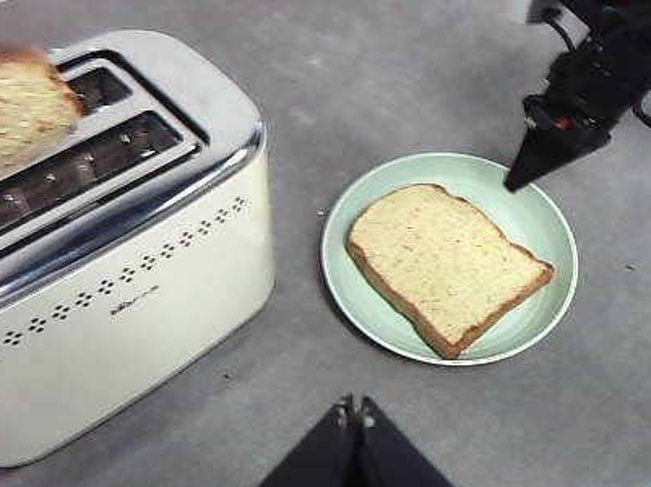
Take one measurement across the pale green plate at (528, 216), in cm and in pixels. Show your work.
Actual size ≈ 21.0 cm
Opposite edges: (322, 258), (577, 258)
Size in pixels = 577 - 322 = 255 px
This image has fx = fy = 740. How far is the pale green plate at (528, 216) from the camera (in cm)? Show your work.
Distance from the camera = focal length · actual size / size in pixels = 740 · 21.0 / 255 = 60.9 cm
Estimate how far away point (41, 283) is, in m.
0.377
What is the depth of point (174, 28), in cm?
79.0
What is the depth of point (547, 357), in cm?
56.7
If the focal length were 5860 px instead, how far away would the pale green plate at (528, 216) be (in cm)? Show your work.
Distance from the camera = focal length · actual size / size in pixels = 5860 · 21.0 / 255 = 482.6 cm
